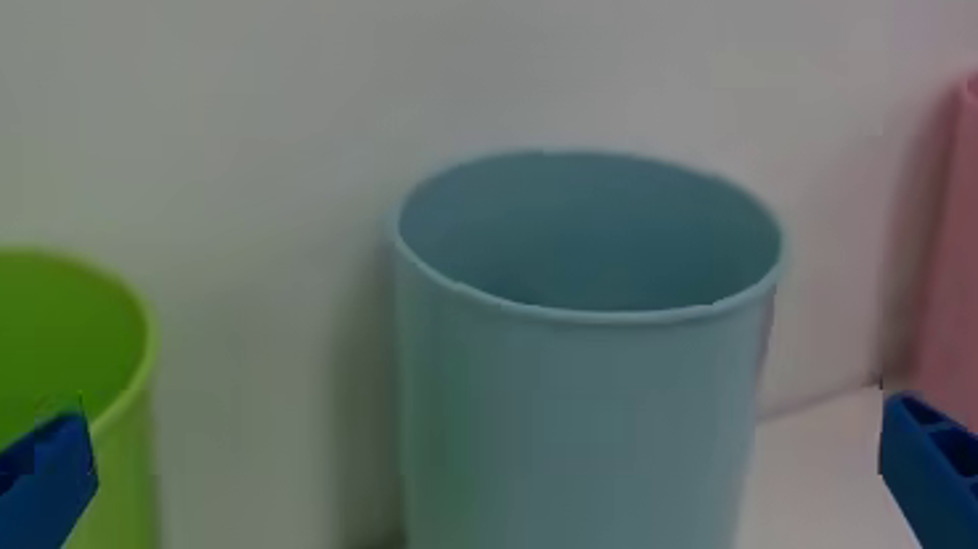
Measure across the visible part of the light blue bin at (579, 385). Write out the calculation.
Real size ≈ 14.4 cm
Edge pixels: (404, 457), (748, 457)
Size in the image = 748 − 404 = 344 px
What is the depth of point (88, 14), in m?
0.41
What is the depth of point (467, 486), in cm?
41.0
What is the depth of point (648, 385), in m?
0.38
